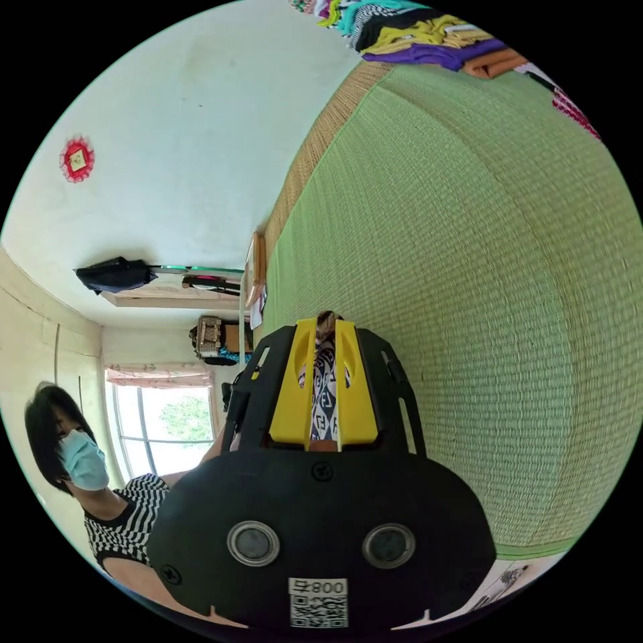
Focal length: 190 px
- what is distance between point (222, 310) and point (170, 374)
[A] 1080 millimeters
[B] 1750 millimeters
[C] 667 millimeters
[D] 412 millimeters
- [B] 1750 millimeters
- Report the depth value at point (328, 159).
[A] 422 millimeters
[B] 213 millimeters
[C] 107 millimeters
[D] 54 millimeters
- [A] 422 millimeters
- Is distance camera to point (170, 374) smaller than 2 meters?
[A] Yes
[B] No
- [B] No
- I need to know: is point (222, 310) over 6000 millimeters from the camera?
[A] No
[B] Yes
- [A] No
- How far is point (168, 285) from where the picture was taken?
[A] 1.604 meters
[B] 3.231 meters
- [A] 1.604 meters
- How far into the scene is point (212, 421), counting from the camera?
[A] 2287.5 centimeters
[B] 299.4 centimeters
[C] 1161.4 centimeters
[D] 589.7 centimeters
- [B] 299.4 centimeters
